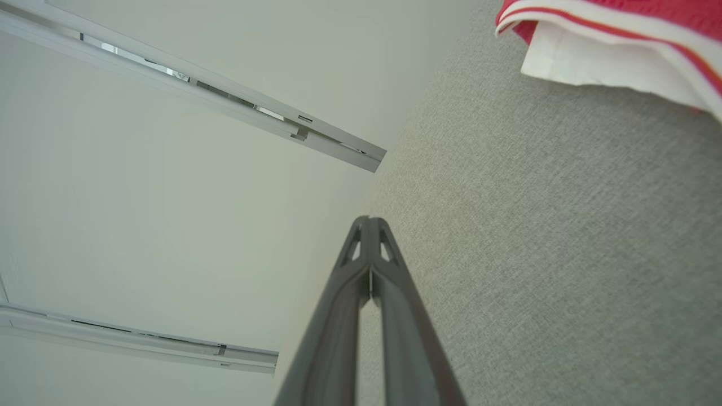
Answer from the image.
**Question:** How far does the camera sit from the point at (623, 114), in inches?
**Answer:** Its depth is about 5.3 in.

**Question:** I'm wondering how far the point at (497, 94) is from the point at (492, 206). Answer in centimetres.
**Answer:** They're about 9.8 cm apart.

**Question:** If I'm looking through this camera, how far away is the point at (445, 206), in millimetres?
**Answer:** The depth is 240 mm.

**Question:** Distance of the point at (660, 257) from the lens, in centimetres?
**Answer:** Looks like 10.7 cm.

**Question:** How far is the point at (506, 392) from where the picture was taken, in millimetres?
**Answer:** It's 148 mm away.

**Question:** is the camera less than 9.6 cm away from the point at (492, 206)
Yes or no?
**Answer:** no

